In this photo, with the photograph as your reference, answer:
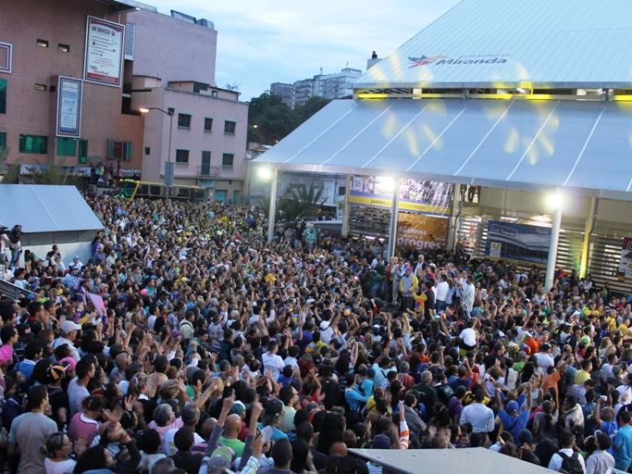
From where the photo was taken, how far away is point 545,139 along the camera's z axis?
1717 centimetres

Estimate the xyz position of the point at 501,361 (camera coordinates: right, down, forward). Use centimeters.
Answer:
(240, 161, 772)

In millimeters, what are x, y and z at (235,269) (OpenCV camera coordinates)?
(-1835, 749, 13606)

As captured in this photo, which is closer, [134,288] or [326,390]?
[326,390]

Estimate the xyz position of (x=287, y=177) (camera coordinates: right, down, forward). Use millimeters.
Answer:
(-2203, -4590, 45880)

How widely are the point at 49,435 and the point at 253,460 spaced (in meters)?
1.54

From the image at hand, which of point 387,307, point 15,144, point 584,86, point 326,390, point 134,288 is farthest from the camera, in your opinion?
point 15,144

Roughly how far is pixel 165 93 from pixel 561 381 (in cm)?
3171

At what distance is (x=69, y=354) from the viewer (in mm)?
5783

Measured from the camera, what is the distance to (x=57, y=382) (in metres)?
5.37

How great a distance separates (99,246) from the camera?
618 inches

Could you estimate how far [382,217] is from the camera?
71.5ft

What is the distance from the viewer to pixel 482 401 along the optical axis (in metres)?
6.40

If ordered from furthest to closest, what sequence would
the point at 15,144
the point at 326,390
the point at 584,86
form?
the point at 15,144 > the point at 584,86 > the point at 326,390

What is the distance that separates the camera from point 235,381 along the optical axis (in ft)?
19.7

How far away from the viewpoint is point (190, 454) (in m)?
4.35

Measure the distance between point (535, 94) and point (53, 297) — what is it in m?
16.0

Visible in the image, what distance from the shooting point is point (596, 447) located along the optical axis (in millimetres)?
5740

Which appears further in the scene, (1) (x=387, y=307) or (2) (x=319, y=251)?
(2) (x=319, y=251)

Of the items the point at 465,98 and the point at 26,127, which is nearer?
the point at 465,98

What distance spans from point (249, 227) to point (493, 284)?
12.0 metres

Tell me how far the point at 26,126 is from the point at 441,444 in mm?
31772

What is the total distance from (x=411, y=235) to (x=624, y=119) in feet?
24.6
